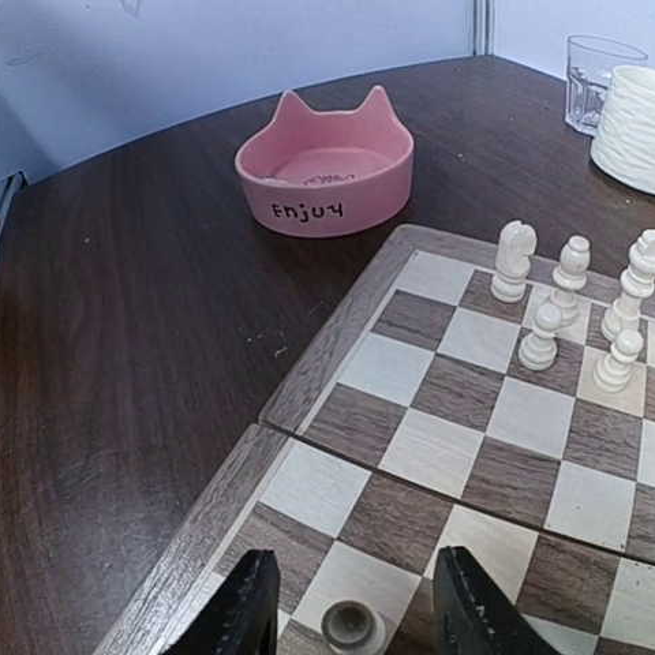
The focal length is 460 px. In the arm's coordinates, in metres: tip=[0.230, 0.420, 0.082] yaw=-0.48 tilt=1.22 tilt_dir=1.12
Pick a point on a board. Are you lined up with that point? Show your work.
Board: at (620, 519)
Spot straight below the gripper: (369, 608)
Error right in the image ≈ 0.088 m
Error up in the image ≈ 0.019 m
Image right, in the arm's axes = (cos(yaw), sin(yaw)) = (cos(-0.48), sin(-0.48)) = (0.887, -0.462)
Image up, in the arm's axes = (-sin(yaw), cos(yaw)) = (0.462, 0.887)
Move = error right × image right + error up × image up = 0.088 × (0.887, -0.462) + 0.019 × (0.462, 0.887) = (0.087, -0.024) m
Target = tip + move = (0.230, 0.420) + (0.087, -0.024) = (0.317, 0.396) m
Distance to move = √(0.087² + (-0.024)²) = 0.090 m
Lined up (within 0.02 m)? 0.090 ≥ 0.02, so no
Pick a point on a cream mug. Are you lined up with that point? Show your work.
Cream mug: at (652, 142)
Spot straight below the gripper: (369, 608)
Error right in the image ≈ 0.231 m
Error up in the image ≈ 0.270 m
Image right, in the arm's axes = (cos(yaw), sin(yaw)) = (cos(-0.48), sin(-0.48)) = (0.887, -0.462)
Image up, in the arm's axes = (-sin(yaw), cos(yaw)) = (0.462, 0.887)
Move = error right × image right + error up × image up = 0.231 × (0.887, -0.462) + 0.270 × (0.462, 0.887) = (0.330, 0.133) m
Target = tip + move = (0.230, 0.420) + (0.330, 0.133) = (0.560, 0.553) m
Distance to move = √(0.330² + 0.133²) = 0.356 m
Lined up (within 0.02 m)? 0.356 ≥ 0.02, so no
